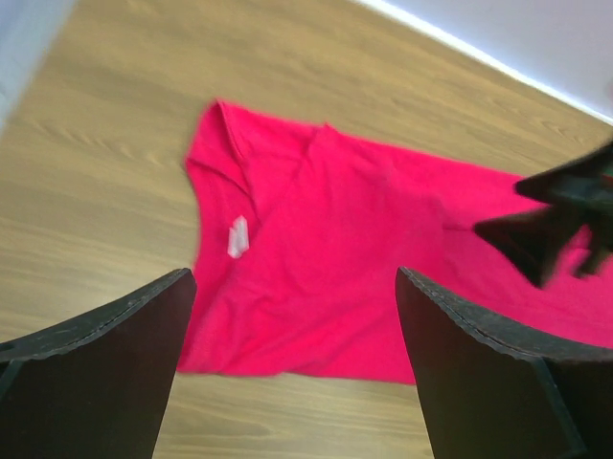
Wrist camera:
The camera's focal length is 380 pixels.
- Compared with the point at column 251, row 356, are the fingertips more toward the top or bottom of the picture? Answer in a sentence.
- The fingertips are nearer the top of the picture than the point at column 251, row 356.
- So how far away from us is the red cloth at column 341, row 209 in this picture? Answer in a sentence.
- Its depth is about 37.7 cm.
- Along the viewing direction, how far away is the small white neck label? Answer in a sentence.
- The camera is 33.5 cm from the small white neck label.
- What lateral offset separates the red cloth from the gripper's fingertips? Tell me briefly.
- Something like 3.9 cm right.
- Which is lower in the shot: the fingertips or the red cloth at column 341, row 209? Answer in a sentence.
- The fingertips are lower in the shot.
